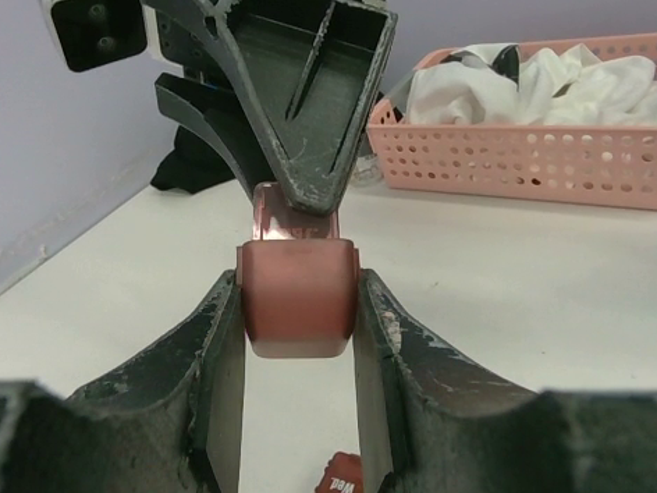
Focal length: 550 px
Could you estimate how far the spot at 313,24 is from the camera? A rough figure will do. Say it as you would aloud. nineteen centimetres
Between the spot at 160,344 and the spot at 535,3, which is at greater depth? the spot at 535,3
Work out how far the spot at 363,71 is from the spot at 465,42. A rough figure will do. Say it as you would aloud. fifty-eight centimetres
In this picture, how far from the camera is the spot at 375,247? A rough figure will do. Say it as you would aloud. fifty-three centimetres
